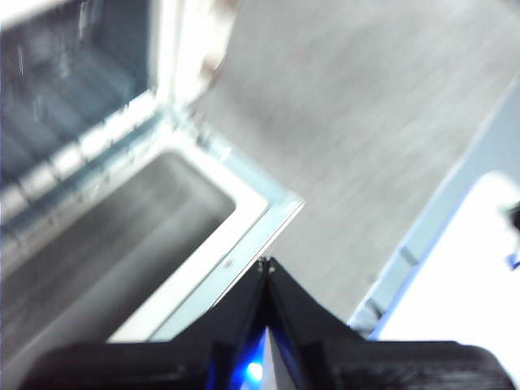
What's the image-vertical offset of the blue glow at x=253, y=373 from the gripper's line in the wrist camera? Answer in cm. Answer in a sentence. Measured in the wrist cam image, the blue glow at x=253, y=373's vertical distance from the end effector's aim line is 0.8cm down.
